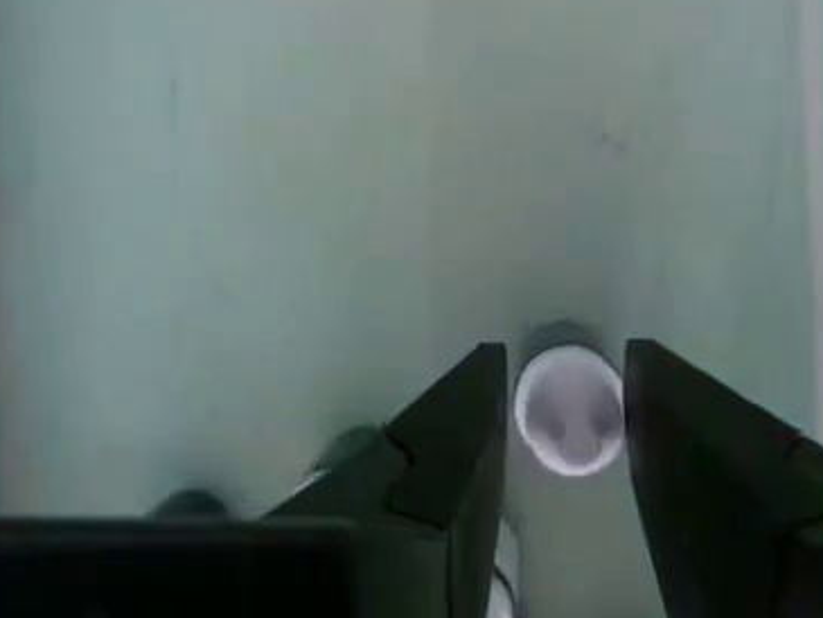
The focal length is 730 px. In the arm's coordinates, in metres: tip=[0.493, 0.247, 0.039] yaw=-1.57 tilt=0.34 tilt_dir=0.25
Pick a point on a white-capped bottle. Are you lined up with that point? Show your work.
White-capped bottle: pixel (567, 407)
Spot straight below the gripper: (567, 366)
Offset right in the picture ≈ 0.000 m
Offset up in the picture ≈ -0.005 m
Picture right, in the arm's axes = (cos(yaw), sin(yaw)) = (cos(-1.57), sin(-1.57)) = (0.001, -1.000)
Picture up, in the arm's axes = (-sin(yaw), cos(yaw)) = (1.000, 0.001)
Move = offset right × picture right + offset up × picture up = 0.000 × (0.001, -1.000) + (-0.005) × (1.000, 0.001) = (-0.005, 0.000) m
Goal = tip + move = (0.493, 0.247) + (-0.005, 0.000) = (0.488, 0.247) m
Distance to move = √((-0.005)² + 0.000²) = 0.005 m
Lined up (within 0.02 m)? 0.005 < 0.02, so yes
